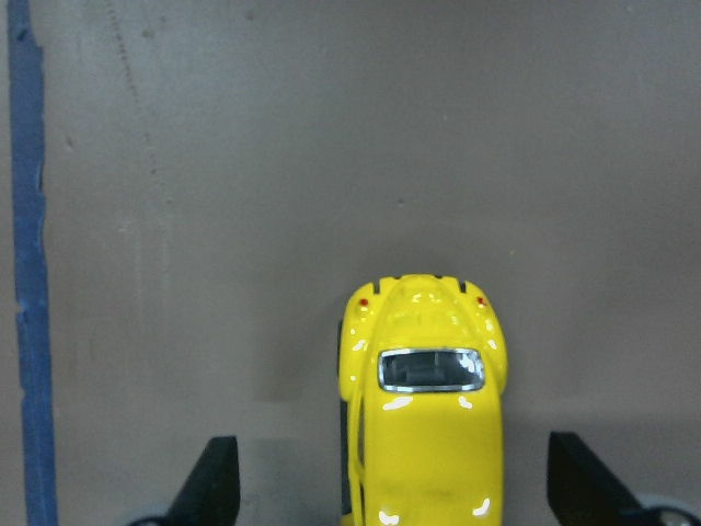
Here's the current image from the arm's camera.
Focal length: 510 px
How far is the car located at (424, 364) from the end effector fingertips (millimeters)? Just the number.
45
